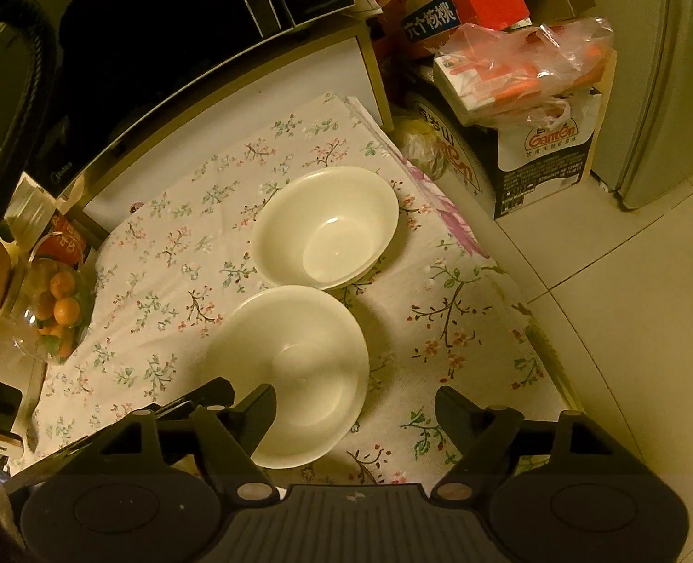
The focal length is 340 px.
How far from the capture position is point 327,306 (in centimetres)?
21.1

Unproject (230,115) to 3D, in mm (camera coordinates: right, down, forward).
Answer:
(-157, -225, 401)

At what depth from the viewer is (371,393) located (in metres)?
0.218

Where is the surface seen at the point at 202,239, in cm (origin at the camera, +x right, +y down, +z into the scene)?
(-15.6, -4.7, 34.3)

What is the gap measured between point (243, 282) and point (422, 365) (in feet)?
0.569

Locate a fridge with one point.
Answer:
(666, 90)

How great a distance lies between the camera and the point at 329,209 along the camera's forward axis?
0.939ft

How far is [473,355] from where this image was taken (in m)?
0.207

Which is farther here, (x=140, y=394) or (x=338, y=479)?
(x=140, y=394)

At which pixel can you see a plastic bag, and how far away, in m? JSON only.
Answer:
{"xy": [519, 71], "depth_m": 0.325}

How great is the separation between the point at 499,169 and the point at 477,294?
1.213 feet

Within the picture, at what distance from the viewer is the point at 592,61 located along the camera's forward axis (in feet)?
0.843

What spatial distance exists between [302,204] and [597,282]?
0.530 meters

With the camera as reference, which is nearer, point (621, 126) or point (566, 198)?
point (621, 126)

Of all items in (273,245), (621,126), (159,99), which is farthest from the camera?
(621,126)

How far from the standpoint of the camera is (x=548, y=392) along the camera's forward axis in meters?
0.179

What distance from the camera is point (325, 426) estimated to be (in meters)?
0.205

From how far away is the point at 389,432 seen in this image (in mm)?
200

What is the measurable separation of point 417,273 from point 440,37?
17.87 inches
